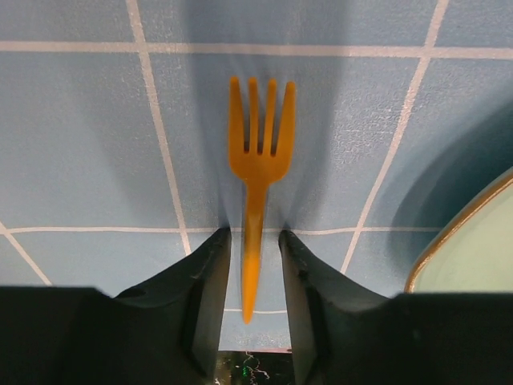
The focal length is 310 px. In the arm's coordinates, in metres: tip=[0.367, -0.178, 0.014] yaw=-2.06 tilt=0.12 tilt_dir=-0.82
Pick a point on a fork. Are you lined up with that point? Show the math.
Fork: at (259, 166)
Going straight down, the gripper lands at: (253, 235)
Offset right in the picture ~ 0.002 m
Offset up in the picture ~ 0.044 m
Picture right, in the arm's axes = (cos(yaw), sin(yaw)) = (cos(-2.06), sin(-2.06)) = (-0.470, -0.883)
Picture up, in the arm's axes = (-sin(yaw), cos(yaw)) = (0.883, -0.470)
Move = offset right * picture right + offset up * picture up = 0.002 * (-0.470, -0.883) + 0.044 * (0.883, -0.470) = (0.038, -0.022) m
Target = tip + move = (0.367, -0.178) + (0.038, -0.022) = (0.405, -0.200) m
Length of the move = sqrt(0.038**2 + (-0.022)**2) = 0.044 m
Lined up (within 0.02 m)? 0.044 >= 0.02, so no
